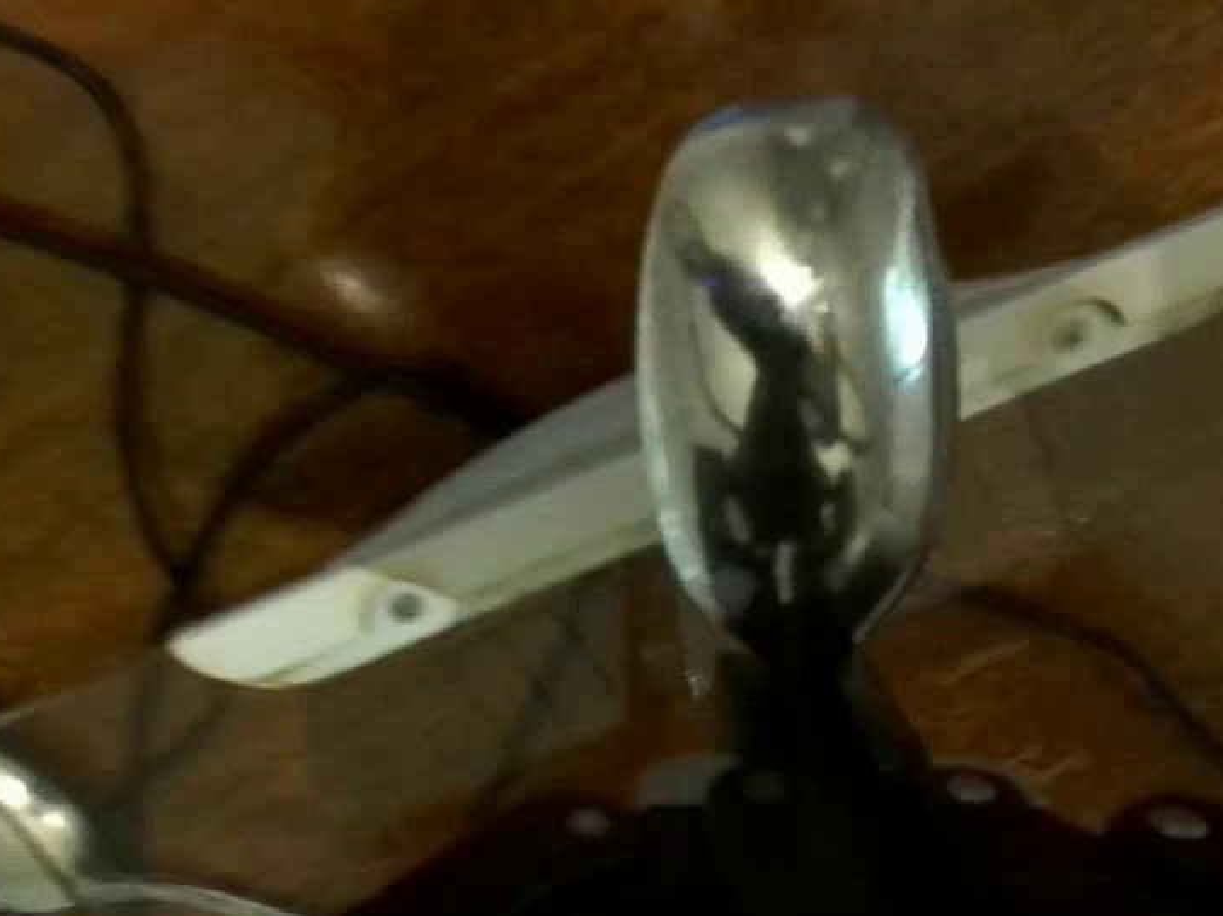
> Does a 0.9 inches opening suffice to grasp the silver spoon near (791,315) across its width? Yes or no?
No
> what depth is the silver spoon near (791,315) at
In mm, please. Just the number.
137
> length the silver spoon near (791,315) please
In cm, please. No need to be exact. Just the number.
6
